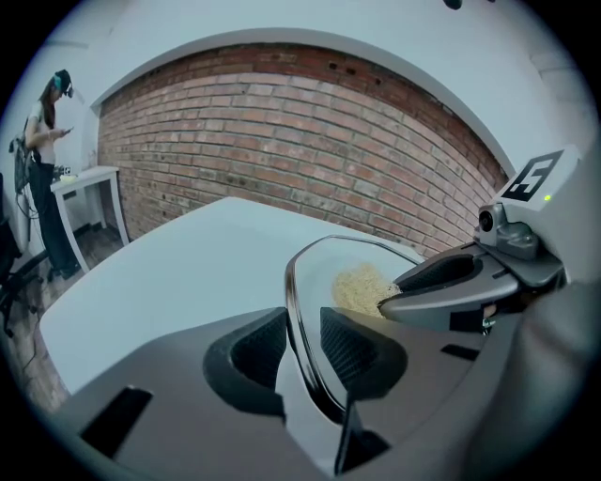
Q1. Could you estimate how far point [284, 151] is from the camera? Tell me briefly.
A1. About 51.8 centimetres.

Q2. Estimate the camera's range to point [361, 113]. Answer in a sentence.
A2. It's about 42.3 centimetres away.

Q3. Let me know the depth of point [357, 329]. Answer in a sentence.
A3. It's 6.7 centimetres away.

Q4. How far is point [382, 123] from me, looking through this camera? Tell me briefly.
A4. Around 42.9 centimetres.

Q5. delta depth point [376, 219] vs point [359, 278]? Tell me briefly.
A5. Roughly 50.0 centimetres farther from the camera.

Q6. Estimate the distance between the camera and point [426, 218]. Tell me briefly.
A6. Roughly 57.5 centimetres.

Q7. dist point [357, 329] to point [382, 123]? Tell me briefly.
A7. Close to 69.2 centimetres.

